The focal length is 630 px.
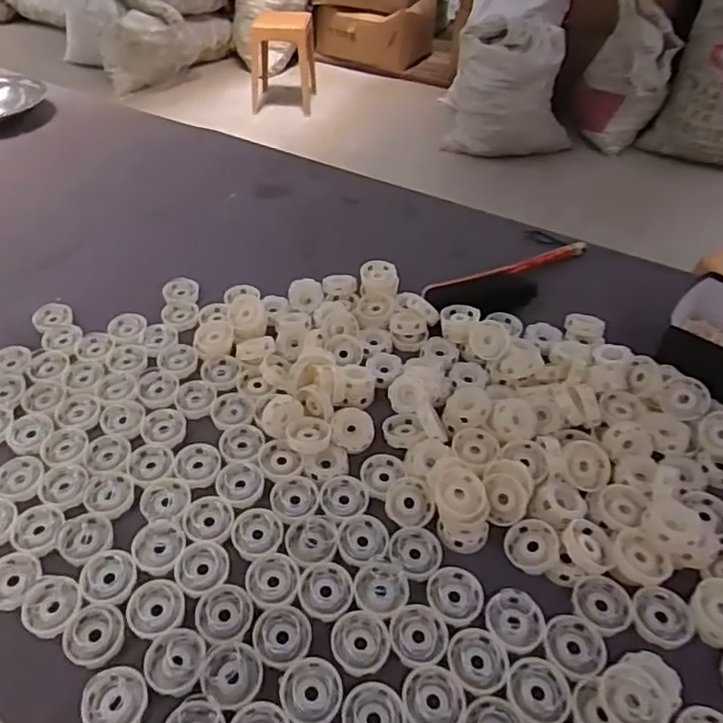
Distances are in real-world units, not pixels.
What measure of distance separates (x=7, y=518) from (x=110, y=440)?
0.147 m

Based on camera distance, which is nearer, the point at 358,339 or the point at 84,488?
the point at 84,488

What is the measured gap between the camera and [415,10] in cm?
217.5

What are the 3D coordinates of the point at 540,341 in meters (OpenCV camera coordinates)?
(0.241, -0.030, 0.869)

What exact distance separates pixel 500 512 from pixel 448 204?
1.965 feet

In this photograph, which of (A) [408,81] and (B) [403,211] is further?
(A) [408,81]

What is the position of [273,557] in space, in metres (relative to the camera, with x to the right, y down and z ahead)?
(-0.102, 0.222, 0.736)

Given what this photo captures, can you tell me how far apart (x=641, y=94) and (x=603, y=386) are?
3.803 feet

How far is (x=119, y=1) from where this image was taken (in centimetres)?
228.0

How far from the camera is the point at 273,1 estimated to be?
7.448 feet

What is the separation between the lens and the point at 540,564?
0.700 meters

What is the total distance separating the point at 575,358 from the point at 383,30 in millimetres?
1840

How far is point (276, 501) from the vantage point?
78.0 centimetres

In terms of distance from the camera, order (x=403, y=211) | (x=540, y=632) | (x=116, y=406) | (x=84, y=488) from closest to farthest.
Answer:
1. (x=540, y=632)
2. (x=84, y=488)
3. (x=116, y=406)
4. (x=403, y=211)

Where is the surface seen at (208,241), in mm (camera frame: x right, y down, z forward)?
(-301, -237, 1203)

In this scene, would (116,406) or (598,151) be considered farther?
(598,151)

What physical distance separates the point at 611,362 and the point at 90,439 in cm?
67.8

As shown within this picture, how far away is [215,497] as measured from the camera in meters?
0.783

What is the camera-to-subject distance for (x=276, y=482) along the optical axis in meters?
0.794

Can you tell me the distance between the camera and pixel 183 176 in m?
1.322

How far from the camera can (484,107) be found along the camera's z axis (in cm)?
171.9

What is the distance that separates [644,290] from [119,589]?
715 millimetres

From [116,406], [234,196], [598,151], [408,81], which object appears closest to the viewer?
[116,406]
